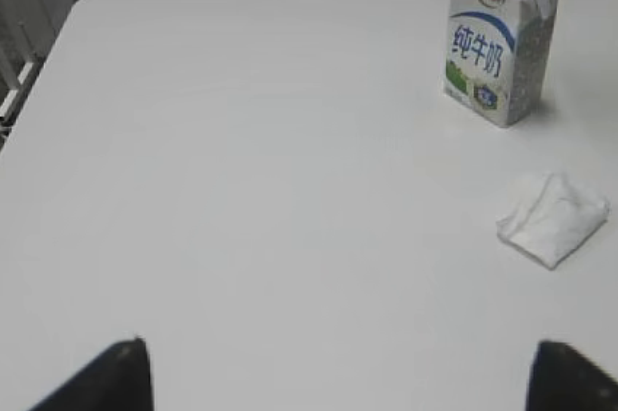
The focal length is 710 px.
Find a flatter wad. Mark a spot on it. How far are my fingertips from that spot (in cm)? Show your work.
Where the fingertips would meet: pixel (338, 399), depth ≈ 12.0 cm
Flatter wad: pixel (551, 216), depth ≈ 42.8 cm
Ahead = object depth − fingertip depth = 42.8 − 12.0 = 30.8 cm
Right of the fingertips ≈ 13.3 cm
Down from the fingertips ≈ -2.6 cm
Straight-line distance = √(ahead² + right² + down²) = √(30.8² + 13.3² + (-2.6)²) = 33.6 cm
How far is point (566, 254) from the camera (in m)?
0.422
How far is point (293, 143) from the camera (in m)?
0.514
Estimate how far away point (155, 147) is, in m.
0.516
